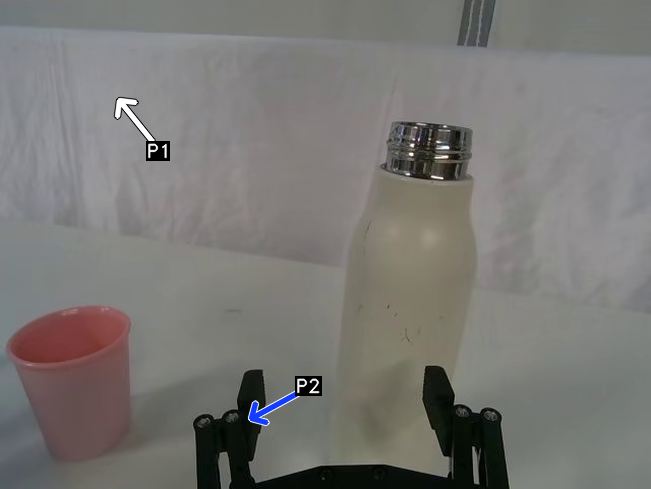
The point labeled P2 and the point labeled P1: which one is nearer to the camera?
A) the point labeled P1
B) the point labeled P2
B

